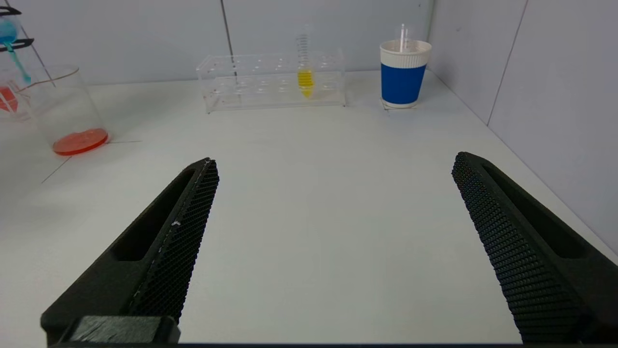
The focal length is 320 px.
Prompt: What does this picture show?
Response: A gripper with two black ribbed fingers faces a white surface holding a clear rack with a yellow-filled tube, a blue and white cup, and a clear container with red at its bottom.

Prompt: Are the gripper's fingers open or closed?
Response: The gripper's fingers are open, with nothing held between them.

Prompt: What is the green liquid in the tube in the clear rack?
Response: The contents of the tube in the rack are yellow, not green.

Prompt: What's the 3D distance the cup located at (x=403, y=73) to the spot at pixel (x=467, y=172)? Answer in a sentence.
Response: A string stretched from the cup located at (x=403, y=73) to the spot at pixel (x=467, y=172) would measure 39.9cm.

